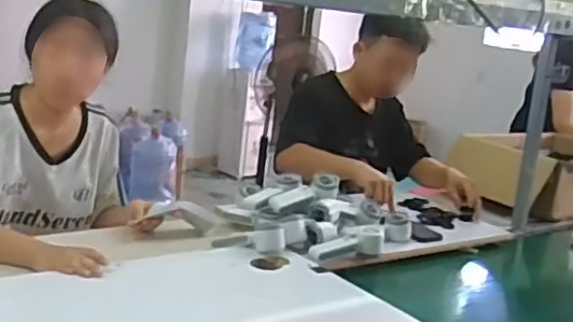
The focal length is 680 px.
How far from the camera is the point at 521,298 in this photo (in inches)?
78.20

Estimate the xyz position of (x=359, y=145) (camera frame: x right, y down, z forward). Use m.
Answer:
(0.210, -0.044, 1.951)

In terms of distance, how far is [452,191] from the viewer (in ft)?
5.92

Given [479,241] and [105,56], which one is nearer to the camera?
[105,56]

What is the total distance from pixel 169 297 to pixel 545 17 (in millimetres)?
738

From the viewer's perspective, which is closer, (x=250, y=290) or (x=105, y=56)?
(x=250, y=290)

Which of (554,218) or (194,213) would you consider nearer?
(194,213)

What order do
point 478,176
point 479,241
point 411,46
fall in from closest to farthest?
1. point 479,241
2. point 411,46
3. point 478,176

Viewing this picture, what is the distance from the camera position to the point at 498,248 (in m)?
1.76

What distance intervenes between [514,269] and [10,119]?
131.6cm

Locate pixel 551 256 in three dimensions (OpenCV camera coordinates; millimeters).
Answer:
(724, 260, 1847)

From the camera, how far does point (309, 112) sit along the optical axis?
1.93 m

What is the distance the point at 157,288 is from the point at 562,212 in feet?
3.94

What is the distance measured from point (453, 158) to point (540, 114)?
0.41 meters

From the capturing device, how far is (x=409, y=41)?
175.5cm

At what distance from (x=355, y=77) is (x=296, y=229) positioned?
2.081 ft

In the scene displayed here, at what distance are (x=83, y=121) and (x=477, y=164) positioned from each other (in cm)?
112.9

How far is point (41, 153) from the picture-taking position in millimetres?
1437

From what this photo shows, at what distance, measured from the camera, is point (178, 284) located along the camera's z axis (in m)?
1.17

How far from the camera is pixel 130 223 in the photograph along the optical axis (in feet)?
4.57

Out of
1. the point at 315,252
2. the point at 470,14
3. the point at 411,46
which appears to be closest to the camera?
the point at 470,14

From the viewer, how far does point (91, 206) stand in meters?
1.54

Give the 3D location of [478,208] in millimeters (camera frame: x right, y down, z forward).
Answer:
(490, 120, 1723)
